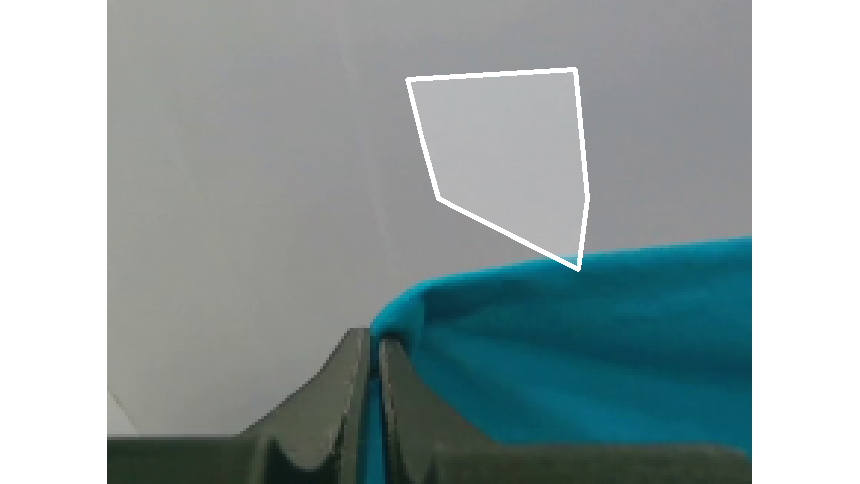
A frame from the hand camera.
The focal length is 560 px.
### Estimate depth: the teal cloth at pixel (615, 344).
About 171mm.

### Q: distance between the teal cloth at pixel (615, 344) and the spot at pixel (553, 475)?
About 148mm.

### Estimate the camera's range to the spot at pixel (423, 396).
About 97mm.

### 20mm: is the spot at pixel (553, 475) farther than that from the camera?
Yes.

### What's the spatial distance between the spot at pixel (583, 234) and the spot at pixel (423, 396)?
About 670mm.

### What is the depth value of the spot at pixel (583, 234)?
About 736mm.

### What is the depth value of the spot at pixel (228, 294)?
About 640mm.

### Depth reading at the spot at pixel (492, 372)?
About 167mm.

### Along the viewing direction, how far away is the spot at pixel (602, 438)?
About 177mm.

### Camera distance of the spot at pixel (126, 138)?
About 527mm.

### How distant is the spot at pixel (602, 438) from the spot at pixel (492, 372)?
About 44mm.

